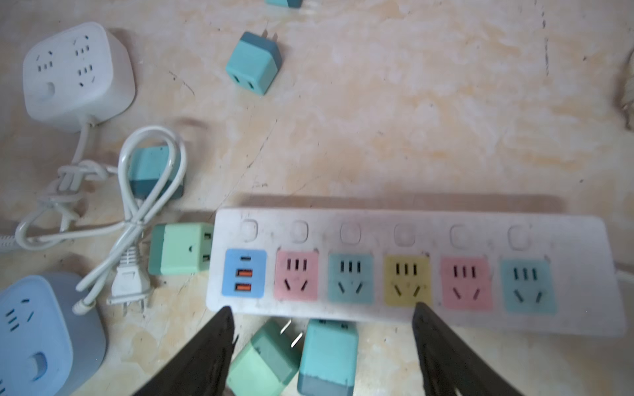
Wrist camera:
[request] If the green plug seen at <263, 360> moves to the left, does it get farther from the gripper?
(1) No
(2) Yes
[reply] (2)
[request] Up or down in the image: which way must the teal plug seen at <329, 357> move to reach the long white power strip?
(1) up
(2) down
[reply] (1)
[request] Which side should the gripper move toward to decrease its distance from the long white power strip?
(1) left
(2) right
[reply] (2)
[request] Say whether the long white power strip appears up or down from the green plug seen at <263, 360> in the image.
(1) down
(2) up
[reply] (2)
[request] Is 40 mm forward too far, in the sense that the gripper's fingertips would go past the long white power strip?
(1) Yes
(2) No
[reply] (2)
